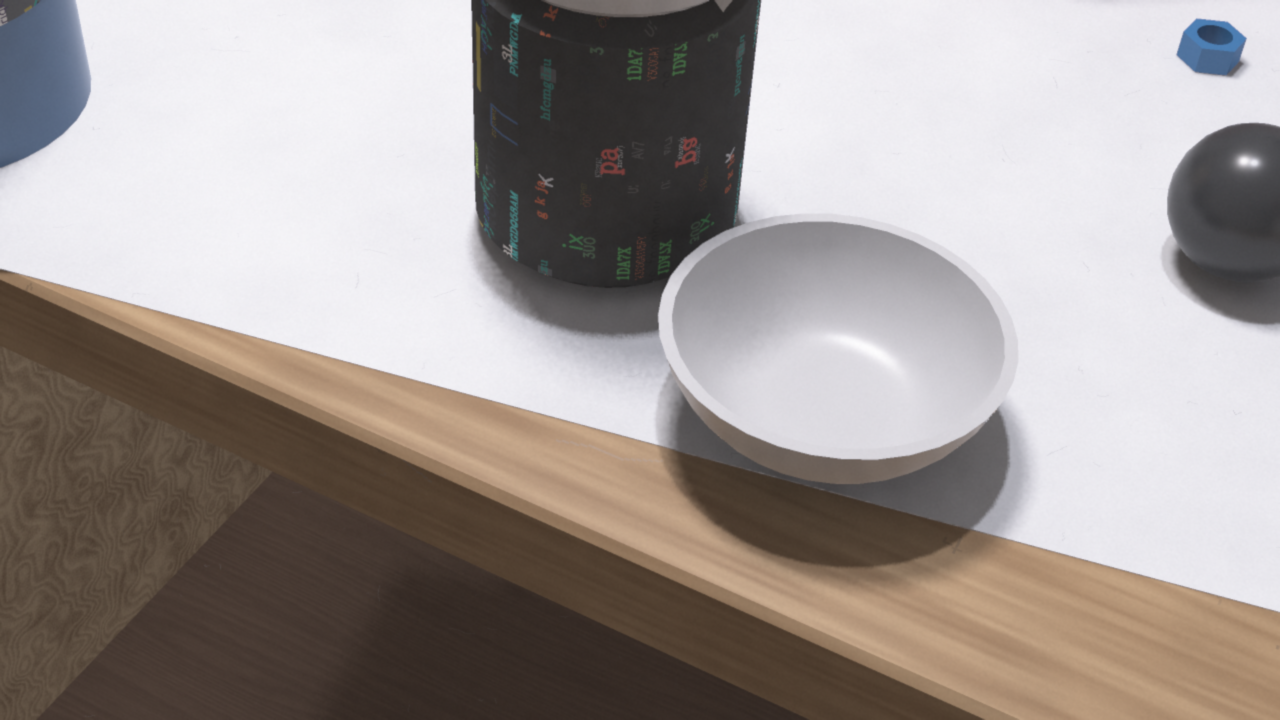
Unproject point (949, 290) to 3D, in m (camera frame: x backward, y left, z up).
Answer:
(-0.415, -0.072, 0.016)

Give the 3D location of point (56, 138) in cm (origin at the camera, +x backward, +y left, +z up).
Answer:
(-47.4, 15.5, 5.9)

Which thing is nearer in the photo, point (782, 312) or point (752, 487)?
point (752, 487)

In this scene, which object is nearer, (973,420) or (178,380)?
(973,420)

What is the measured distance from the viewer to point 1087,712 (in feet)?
1.17

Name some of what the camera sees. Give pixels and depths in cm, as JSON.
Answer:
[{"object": "nut", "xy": [1211, 46], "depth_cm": 51.8}]

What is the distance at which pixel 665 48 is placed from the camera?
38.8 centimetres

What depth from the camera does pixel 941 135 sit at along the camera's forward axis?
1.622 ft

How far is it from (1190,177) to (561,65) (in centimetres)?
16.1

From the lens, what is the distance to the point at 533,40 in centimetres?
39.1

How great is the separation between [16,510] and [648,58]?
93.9 cm

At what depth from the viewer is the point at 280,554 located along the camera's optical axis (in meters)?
1.45

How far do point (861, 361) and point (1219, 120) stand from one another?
0.512 ft

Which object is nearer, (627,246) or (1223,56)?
(627,246)

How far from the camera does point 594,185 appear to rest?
412 mm

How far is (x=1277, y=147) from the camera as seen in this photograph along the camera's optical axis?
1.413ft

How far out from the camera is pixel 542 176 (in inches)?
16.34

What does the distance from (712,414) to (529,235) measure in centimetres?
8.0
